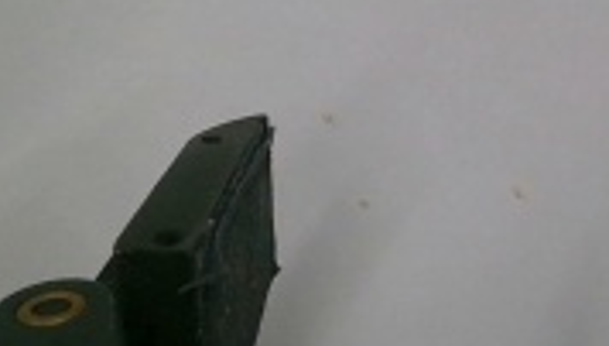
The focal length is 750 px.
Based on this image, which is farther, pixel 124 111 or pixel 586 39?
pixel 586 39

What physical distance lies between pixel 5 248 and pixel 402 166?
0.080m

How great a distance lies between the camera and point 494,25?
0.613ft

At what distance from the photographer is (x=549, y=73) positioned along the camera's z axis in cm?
18.4

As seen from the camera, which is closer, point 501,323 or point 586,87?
point 501,323

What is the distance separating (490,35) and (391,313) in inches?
3.10

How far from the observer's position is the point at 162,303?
0.231 ft

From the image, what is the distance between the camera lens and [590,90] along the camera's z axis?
185 mm

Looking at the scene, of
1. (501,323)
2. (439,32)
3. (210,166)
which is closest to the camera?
(210,166)

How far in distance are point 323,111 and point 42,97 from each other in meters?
0.057

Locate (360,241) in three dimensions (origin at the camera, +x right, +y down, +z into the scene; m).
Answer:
(0.012, 0.014, 0.154)

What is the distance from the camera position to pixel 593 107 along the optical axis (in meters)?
0.183

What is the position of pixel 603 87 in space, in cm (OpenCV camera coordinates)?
(7.8, -2.2, 18.6)

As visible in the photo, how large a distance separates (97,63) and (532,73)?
10.3 cm

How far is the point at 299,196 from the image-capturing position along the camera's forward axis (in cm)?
15.6

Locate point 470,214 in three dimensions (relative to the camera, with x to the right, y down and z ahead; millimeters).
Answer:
(37, 9, 162)

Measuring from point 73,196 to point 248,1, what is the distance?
6.0 cm

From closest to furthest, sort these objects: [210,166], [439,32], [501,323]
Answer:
[210,166]
[501,323]
[439,32]

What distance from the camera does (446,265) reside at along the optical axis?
156 millimetres

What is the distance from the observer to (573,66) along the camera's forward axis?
0.612 ft

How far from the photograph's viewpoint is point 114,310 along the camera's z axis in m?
0.068

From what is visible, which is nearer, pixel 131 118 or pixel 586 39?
pixel 131 118

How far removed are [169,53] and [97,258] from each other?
4.8 centimetres
